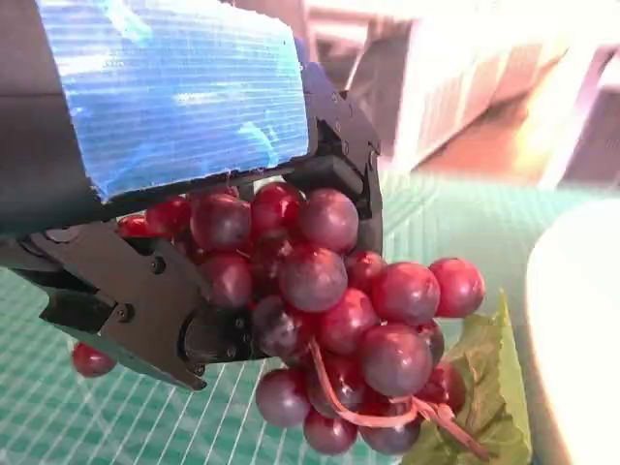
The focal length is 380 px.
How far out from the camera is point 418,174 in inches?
13.40

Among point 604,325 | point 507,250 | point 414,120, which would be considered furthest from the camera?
point 414,120

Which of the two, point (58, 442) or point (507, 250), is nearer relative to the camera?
point (58, 442)

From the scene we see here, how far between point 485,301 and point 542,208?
5.20 inches

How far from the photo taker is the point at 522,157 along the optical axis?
6.851 feet

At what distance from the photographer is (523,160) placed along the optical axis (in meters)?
2.07

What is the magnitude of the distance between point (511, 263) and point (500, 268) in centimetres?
1.0

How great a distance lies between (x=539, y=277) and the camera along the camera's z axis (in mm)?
173

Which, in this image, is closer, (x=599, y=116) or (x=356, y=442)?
(x=356, y=442)

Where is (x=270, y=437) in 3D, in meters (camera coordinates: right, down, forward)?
(-0.016, 0.086, 0.161)

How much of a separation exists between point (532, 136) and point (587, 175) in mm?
1172

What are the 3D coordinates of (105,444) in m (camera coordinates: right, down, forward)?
(-0.086, 0.089, 0.159)

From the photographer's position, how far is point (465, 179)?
33.5cm

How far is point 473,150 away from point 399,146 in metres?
0.59

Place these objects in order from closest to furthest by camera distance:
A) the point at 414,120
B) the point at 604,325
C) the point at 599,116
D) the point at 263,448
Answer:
the point at 263,448 < the point at 604,325 < the point at 599,116 < the point at 414,120

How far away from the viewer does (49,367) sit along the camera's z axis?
187 mm

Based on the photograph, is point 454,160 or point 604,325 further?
point 454,160

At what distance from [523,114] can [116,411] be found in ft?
9.97

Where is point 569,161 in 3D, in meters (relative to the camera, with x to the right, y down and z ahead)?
(0.878, -0.248, 1.268)

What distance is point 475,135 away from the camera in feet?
7.62

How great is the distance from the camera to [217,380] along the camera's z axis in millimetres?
181

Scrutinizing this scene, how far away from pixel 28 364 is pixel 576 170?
61.02 inches

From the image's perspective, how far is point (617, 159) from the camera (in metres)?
1.24
